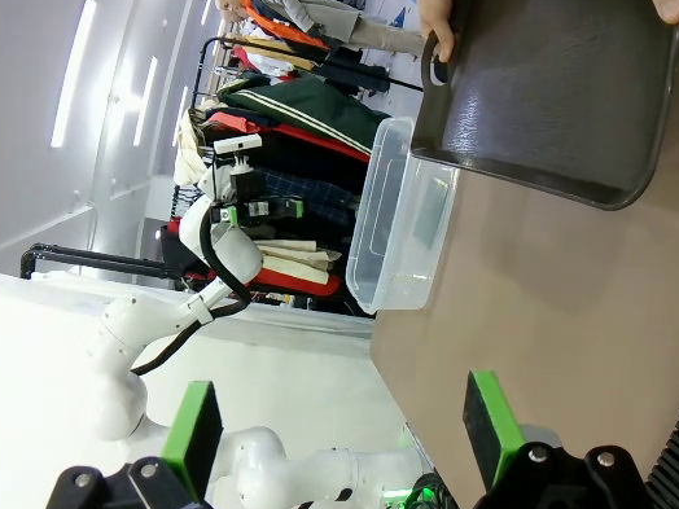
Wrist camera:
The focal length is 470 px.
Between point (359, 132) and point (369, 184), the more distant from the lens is point (359, 132).
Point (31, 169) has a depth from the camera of 2529 mm.
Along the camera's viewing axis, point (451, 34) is 546 mm out.
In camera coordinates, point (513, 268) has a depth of 558 mm.
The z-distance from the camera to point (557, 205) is 489 mm.
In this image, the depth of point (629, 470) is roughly 84 mm.
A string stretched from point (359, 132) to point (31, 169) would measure 2186 mm.
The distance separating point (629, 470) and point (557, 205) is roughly 457 mm.
